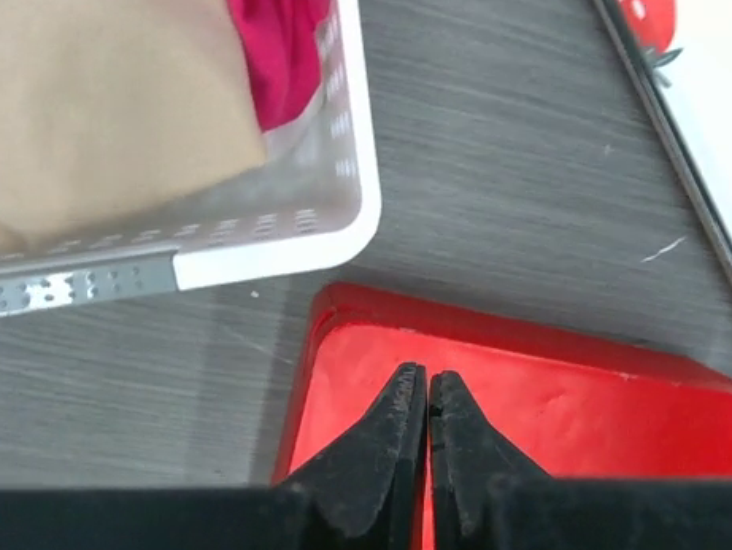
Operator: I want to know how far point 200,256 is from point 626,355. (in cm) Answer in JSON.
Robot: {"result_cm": 18.0}
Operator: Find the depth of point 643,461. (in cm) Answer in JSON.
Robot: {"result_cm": 25.1}
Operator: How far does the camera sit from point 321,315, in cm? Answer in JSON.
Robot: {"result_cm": 26.4}
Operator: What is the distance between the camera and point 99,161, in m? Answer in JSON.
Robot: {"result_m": 0.216}
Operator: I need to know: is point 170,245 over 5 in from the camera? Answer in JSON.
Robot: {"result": true}
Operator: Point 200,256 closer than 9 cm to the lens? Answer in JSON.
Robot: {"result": false}
